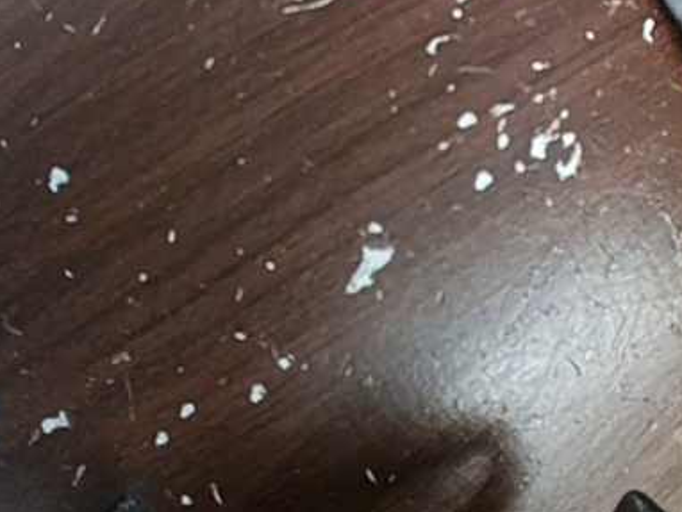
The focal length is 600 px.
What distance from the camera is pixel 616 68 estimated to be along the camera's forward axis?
5.00 inches

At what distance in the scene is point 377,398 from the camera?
0.118m

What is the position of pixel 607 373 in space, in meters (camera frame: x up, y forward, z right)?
(-0.027, 0.123, 0.059)

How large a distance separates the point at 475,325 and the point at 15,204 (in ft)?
0.325

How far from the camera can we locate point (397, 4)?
12.2 centimetres

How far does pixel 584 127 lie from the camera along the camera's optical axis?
0.125 metres

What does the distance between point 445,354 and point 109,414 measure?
0.227 ft

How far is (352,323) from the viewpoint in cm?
11.8

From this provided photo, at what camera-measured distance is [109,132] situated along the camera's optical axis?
4.54 inches

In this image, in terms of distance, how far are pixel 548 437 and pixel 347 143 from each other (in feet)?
0.250

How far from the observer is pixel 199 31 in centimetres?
11.8

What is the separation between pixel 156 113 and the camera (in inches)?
4.58

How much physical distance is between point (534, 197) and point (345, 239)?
0.042 metres

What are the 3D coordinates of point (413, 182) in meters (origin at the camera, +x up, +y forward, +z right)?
(0.015, 0.121, 0.015)

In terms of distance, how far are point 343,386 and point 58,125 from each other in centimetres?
8.0

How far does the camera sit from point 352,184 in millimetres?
120

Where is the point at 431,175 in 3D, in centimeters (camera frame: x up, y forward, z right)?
(1.6, 12.1, 1.8)

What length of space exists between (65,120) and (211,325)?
53 millimetres
